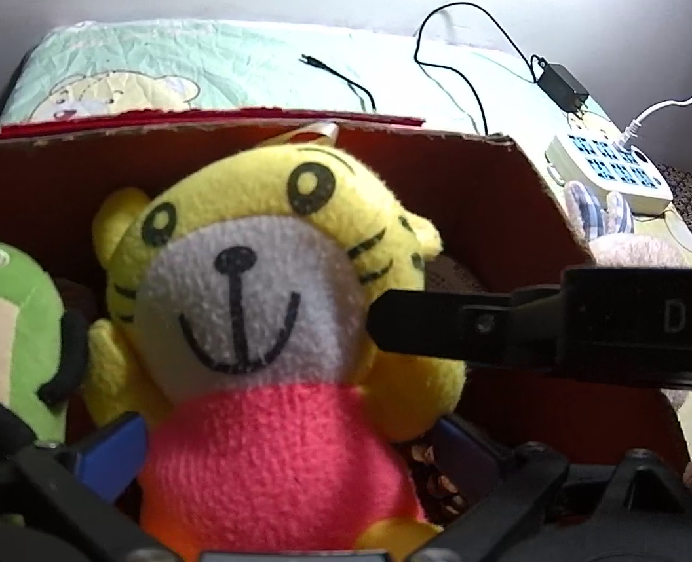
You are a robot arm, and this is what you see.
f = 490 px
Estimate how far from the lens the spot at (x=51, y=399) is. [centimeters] 12.8 cm.
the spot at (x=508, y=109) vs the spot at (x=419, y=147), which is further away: The spot at (x=508, y=109).
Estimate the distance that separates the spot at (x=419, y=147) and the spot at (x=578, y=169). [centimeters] 31.5 cm.
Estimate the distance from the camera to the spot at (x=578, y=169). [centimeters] 45.4 cm.
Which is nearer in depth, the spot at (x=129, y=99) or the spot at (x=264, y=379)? The spot at (x=264, y=379).
